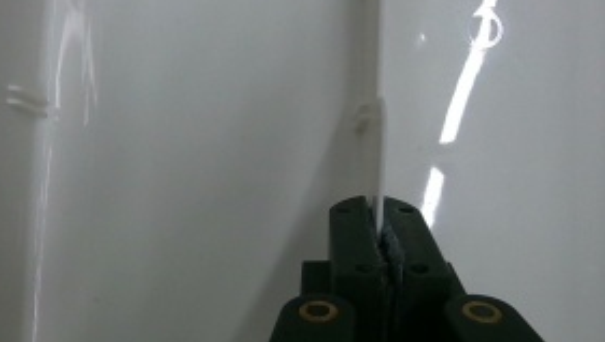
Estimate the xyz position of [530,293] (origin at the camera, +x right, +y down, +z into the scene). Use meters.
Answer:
(0.093, 0.050, 0.182)

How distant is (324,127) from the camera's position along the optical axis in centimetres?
18.7

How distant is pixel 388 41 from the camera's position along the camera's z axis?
0.193 metres

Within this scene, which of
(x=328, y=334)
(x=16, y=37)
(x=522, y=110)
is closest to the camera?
(x=328, y=334)

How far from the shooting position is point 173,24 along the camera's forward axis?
191 millimetres

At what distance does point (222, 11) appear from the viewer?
19.2cm

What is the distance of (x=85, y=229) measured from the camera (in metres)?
0.181

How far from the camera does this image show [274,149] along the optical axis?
0.610 ft

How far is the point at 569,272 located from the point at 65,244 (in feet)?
0.655

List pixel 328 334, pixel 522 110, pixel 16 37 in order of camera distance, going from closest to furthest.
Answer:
pixel 328 334
pixel 16 37
pixel 522 110

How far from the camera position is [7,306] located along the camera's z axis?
163 mm

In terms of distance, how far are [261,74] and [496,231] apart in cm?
11.4

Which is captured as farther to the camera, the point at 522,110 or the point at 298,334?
the point at 522,110

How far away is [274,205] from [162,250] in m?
0.046

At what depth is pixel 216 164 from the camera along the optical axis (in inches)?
7.28

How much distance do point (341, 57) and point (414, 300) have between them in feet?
0.420

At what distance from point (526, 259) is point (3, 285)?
19.4cm

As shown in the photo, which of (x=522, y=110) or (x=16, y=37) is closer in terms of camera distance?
(x=16, y=37)

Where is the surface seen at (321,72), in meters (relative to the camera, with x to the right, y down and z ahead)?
(0.008, -0.039, 0.190)

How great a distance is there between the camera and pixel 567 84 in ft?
0.634

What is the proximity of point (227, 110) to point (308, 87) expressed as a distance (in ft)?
0.110

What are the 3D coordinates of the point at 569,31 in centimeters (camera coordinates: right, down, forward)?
(11.4, -6.0, 19.6)

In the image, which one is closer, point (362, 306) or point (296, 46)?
point (362, 306)
